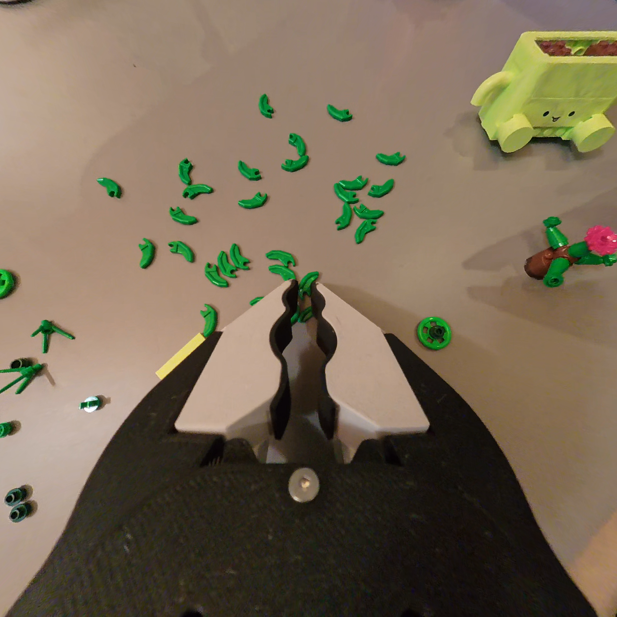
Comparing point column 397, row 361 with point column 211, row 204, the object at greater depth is point column 211, row 204.
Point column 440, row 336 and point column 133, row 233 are 7.8 inches apart.
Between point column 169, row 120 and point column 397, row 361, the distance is 8.7 inches.
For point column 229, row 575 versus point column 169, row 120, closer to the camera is point column 229, row 575.
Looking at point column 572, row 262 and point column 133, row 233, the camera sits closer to point column 572, row 262.
